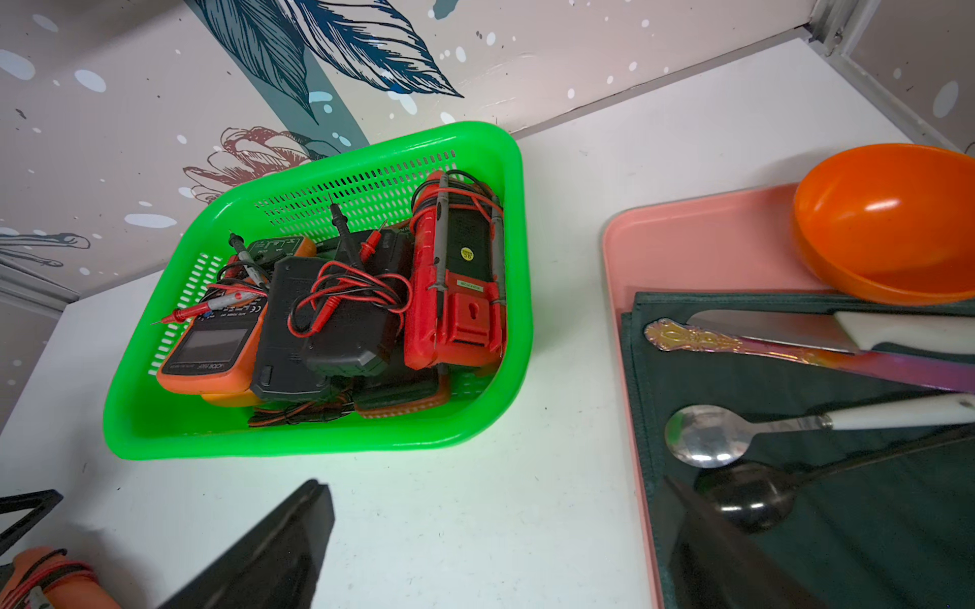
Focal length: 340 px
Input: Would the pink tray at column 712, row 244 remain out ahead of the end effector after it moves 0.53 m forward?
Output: No
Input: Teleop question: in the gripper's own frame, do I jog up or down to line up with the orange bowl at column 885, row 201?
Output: Up
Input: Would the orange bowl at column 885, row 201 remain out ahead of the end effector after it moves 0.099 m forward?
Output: Yes
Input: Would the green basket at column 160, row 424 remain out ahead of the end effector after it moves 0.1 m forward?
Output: Yes
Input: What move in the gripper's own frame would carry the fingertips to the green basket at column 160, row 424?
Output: Left 0.291 m, down 0.136 m, forward 0.158 m
